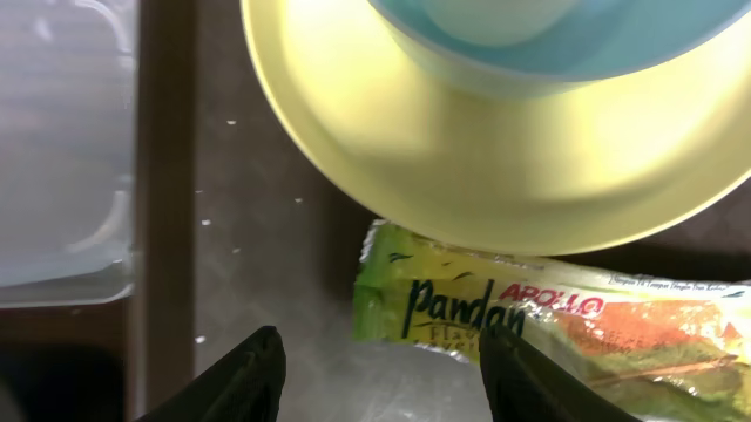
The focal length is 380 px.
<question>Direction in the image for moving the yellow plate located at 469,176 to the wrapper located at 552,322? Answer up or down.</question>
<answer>Down.</answer>
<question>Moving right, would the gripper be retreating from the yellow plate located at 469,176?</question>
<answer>No.</answer>
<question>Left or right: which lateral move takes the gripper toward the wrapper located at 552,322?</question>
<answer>Right.</answer>
